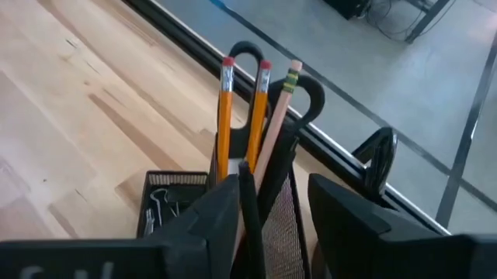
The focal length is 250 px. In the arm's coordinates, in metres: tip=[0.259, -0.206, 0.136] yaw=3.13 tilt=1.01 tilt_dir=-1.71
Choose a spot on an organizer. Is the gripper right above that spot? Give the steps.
Organizer: at (172, 178)
Where the gripper would land: (232, 254)
Offset right in the image: about -0.062 m
Offset up in the image: about 0.058 m
Image right, in the arm's axes = (cos(yaw), sin(yaw)) = (cos(3.13), sin(3.13)) = (-1.000, 0.012)
Image up, in the arm's axes = (-sin(yaw), cos(yaw)) = (-0.012, -1.000)
Move = offset right * image right + offset up * image up = -0.062 * (-1.000, 0.012) + 0.058 * (-0.012, -1.000) = (0.061, -0.059) m
Goal = tip + move = (0.259, -0.206) + (0.061, -0.059) = (0.320, -0.265) m
Length of the move = sqrt(0.061^2 + (-0.059)^2) = 0.085 m
Lined up (within 0.02 m)? 0.085 >= 0.02, so no
